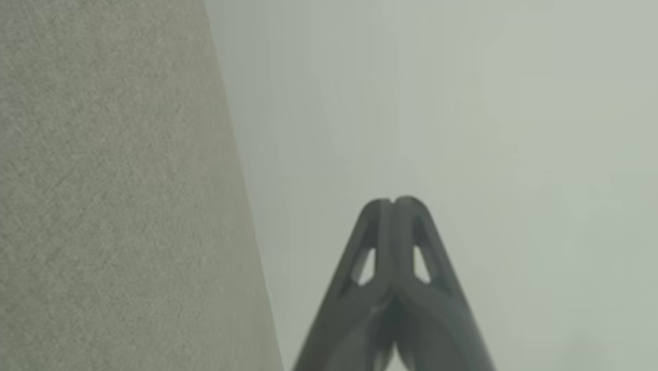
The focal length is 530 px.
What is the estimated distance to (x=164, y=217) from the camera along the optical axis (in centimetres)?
28.3

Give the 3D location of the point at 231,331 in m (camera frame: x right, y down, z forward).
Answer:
(-0.065, 0.099, 0.373)

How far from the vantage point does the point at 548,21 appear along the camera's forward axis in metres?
0.56

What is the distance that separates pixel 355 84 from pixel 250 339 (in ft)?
1.12

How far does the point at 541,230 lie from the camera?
2.394ft

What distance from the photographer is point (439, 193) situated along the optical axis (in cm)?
71.4

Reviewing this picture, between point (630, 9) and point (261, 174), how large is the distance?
49.7 centimetres

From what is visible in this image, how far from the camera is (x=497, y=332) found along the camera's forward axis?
86.8 centimetres

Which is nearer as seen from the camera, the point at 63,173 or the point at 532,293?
the point at 63,173

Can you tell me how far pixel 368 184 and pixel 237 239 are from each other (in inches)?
14.39

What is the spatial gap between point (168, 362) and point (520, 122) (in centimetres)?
50.1

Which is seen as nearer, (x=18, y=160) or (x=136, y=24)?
(x=18, y=160)

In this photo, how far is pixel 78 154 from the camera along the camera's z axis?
220 millimetres

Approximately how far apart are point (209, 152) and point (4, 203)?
0.16 meters

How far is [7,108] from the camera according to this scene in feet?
0.61

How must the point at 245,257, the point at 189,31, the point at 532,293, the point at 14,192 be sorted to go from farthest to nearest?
the point at 532,293 > the point at 245,257 > the point at 189,31 > the point at 14,192

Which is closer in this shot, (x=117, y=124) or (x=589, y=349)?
(x=117, y=124)

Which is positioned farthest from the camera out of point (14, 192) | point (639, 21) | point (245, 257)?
point (639, 21)

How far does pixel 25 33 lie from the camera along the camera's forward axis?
191 mm

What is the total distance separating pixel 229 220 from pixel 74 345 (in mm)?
157

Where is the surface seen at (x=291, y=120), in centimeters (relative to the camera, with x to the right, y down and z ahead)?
(-4.6, -8.2, 68.3)

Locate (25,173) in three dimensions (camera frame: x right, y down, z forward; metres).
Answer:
(-0.102, -0.004, 0.194)

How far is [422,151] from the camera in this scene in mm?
683
